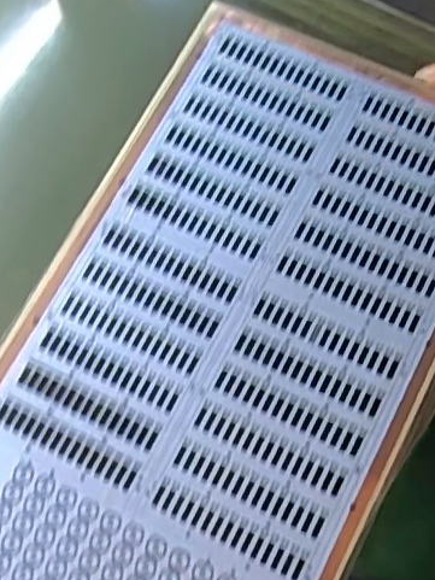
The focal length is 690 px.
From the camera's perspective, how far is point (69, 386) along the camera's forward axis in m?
0.38

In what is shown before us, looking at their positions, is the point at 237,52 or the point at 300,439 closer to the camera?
the point at 300,439

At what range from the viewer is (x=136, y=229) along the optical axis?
0.41m

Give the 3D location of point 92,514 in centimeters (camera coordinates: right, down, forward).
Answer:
(-6.7, 12.0, 35.5)

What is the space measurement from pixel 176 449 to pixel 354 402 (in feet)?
0.33

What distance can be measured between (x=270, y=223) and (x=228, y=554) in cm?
19.0

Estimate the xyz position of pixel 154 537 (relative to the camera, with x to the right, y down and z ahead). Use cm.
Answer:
(-3.3, 13.0, 34.8)

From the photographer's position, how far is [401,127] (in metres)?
0.43

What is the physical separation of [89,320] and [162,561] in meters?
0.14

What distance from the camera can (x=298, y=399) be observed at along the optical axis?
37.3 centimetres

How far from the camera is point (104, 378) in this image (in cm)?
38.3

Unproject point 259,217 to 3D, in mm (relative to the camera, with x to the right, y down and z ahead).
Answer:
(25, -42, 416)

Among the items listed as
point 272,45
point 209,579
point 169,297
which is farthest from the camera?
point 272,45

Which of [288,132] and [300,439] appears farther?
[288,132]

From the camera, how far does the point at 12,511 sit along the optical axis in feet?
1.17

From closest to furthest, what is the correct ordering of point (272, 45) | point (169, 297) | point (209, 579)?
1. point (209, 579)
2. point (169, 297)
3. point (272, 45)

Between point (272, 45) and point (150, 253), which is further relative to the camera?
point (272, 45)

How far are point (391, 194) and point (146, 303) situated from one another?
16.0 cm

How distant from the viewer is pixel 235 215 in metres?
0.41

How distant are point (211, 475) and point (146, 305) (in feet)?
0.34

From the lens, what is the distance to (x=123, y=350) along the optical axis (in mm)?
388

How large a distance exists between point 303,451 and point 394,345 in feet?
0.26

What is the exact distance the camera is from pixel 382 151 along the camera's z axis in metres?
0.43
